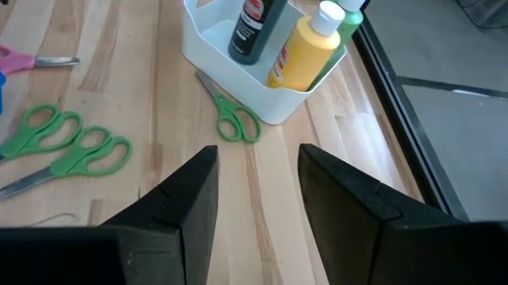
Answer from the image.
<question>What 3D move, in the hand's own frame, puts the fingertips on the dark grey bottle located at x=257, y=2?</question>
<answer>Shift 17 millimeters right, 44 millimeters up and 304 millimeters forward.</answer>
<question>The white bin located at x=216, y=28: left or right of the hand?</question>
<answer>From what I can see, left.</answer>
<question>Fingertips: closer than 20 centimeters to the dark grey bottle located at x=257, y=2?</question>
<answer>no</answer>
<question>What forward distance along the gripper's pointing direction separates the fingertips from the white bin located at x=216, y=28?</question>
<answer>Roughly 406 millimeters ahead of the tips.</answer>
